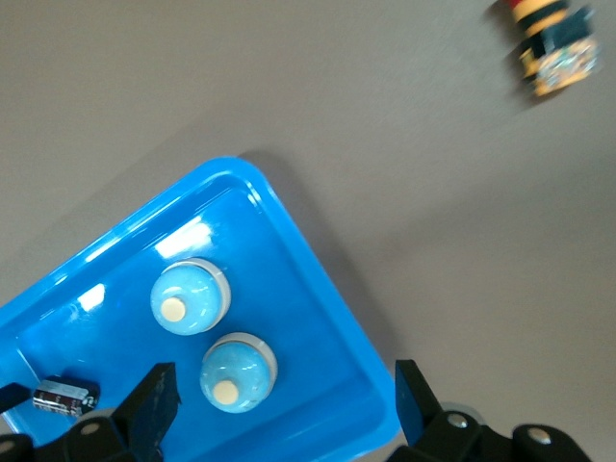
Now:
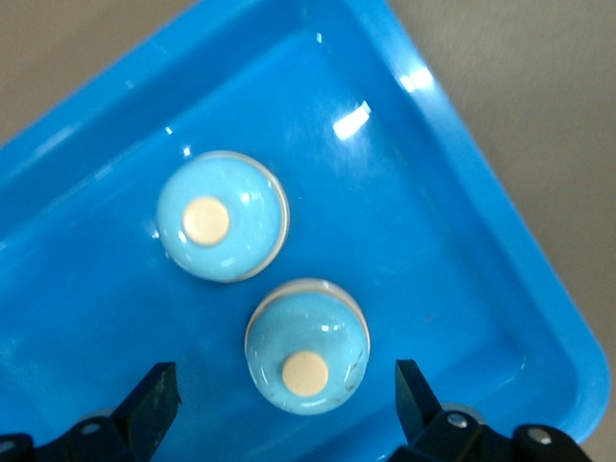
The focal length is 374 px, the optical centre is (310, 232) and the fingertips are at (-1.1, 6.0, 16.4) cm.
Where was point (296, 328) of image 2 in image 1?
[224, 365]
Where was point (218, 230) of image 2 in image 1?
[179, 314]
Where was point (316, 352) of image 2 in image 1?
[233, 380]
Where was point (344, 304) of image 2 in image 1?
[256, 350]
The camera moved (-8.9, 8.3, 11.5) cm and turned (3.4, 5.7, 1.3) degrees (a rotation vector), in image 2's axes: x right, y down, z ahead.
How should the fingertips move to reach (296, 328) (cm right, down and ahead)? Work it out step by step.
Match in image 1: (224, 365)
Lens distortion: small
Corrected for the turn = (224, 365) rotated by (-3.4, -5.7, -1.3) degrees = (185, 397)
Disparity in x = 185 - 296 = -111 px
Pixels from centre = 185 - 310 = -125 px
Depth = (focal length * move right - pixels from centre * move ahead) / disparity = (374 * (-8.9) - (-125) * 11.5) / (-111) = (-3328.6 - (-1437.5)) / (-111) = -1891.1 / (-111) = 17.0 cm
Right of the camera = (x - centre x) * depth / focal length = (296 - 310) * 17.0 / 374 = -0.6 cm
Down from the camera = (y - centre y) * depth / focal length = (328 - 232) * 17.0 / 374 = 4.4 cm
From the fingertips = (right, down, depth) - fingertips = (-0.6, 4.4, 17.0) - (-1.1, 6.0, 16.4) = (0.5, -1.6, 0.6) cm
Between the fingers? maybe
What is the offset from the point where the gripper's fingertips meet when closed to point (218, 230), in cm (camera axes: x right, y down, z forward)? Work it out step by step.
Match in image 1: (179, 314)
Lens distortion: small
Corrected for the turn = (179, 314) rotated by (-3.4, -5.7, -1.3) degrees = (135, 345)
Disparity in y = 345 - 230 = 115 px
Pixels from centre = 345 - 232 = 113 px
Depth = (focal length * move down - pixels from centre * move ahead) / disparity = (374 * 8.3 - 113 * 11.5) / 115 = (3104.2 - 1299.5) / 115 = 1804.7 / 115 = 15.7 cm
Right of the camera = (x - centre x) * depth / focal length = (218 - 310) * 15.7 / 374 = -3.9 cm
Down from the camera = (y - centre y) * depth / focal length = (230 - 232) * 15.7 / 374 = -0.1 cm
From the fingertips = (right, down, depth) - fingertips = (-3.9, -0.1, 15.7) - (-1.1, 6.0, 16.4) = (-2.8, -6.1, -0.7) cm
Between the fingers? no
